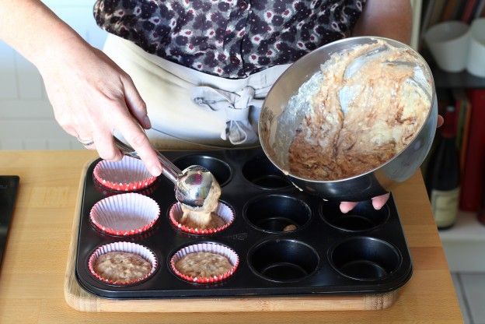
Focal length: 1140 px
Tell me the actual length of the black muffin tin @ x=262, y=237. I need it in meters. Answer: 0.357m
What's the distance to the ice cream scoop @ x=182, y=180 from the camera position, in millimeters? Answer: 1239mm
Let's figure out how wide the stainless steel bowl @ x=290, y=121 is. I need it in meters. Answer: 0.187m
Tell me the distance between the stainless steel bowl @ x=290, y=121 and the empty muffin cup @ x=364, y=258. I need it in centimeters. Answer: 17.8cm
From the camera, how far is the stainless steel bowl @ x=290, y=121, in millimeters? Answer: 1297mm
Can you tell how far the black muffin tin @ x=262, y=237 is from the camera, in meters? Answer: 1.238m
